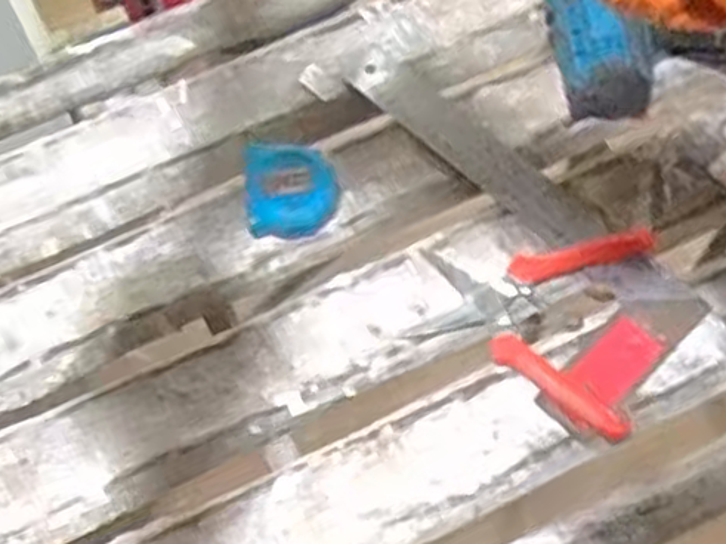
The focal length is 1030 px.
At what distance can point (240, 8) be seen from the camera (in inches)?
30.59

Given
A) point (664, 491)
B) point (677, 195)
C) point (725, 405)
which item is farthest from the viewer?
point (725, 405)

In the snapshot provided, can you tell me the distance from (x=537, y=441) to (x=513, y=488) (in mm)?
33

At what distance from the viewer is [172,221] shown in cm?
70.9

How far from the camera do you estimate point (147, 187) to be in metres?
0.722

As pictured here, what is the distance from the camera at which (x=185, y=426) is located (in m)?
0.650

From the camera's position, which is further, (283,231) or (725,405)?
(725,405)

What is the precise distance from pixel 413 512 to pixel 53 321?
267mm

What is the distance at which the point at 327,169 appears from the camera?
69.4 centimetres

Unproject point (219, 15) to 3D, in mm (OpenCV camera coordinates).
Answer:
(-108, -194, 774)

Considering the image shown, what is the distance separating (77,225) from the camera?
0.717 meters

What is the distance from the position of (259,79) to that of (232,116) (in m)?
0.036

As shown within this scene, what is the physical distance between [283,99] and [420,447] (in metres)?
0.272

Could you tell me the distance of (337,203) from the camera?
2.303 ft

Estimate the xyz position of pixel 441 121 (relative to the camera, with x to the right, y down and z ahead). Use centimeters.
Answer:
(5.5, -10.6, 72.4)

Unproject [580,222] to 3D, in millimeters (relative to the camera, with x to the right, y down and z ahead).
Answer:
(146, -33, 695)

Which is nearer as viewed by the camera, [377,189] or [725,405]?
[377,189]

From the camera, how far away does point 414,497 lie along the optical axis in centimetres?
62.8

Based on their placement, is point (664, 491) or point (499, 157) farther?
point (499, 157)

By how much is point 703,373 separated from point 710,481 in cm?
7.2

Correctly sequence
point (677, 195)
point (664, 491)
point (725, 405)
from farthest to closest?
point (725, 405) > point (677, 195) > point (664, 491)

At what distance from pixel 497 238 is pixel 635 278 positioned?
0.306 feet

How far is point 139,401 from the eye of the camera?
0.660m
